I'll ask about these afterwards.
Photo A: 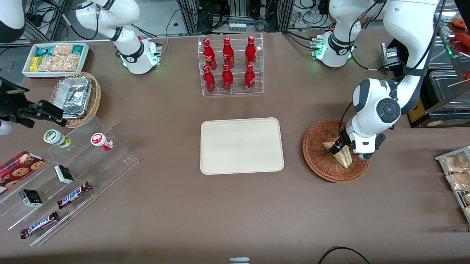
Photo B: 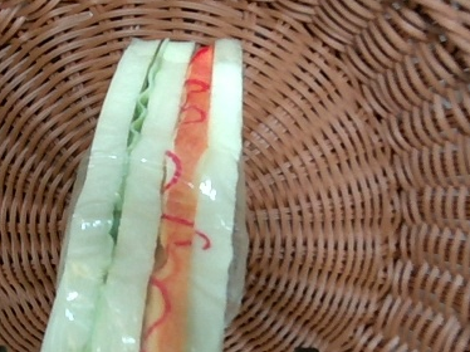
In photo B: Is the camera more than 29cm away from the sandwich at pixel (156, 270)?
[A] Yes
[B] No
[B]
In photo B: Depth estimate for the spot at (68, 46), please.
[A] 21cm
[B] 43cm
[A]
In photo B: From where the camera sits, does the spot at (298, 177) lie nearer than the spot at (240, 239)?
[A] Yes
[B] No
[B]
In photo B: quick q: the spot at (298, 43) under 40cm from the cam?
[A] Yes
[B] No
[A]
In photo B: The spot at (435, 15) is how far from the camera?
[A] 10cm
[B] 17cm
[B]
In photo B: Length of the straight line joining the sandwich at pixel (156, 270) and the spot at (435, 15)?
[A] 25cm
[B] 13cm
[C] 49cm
[B]
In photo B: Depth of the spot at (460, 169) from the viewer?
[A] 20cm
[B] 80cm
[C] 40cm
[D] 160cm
[A]
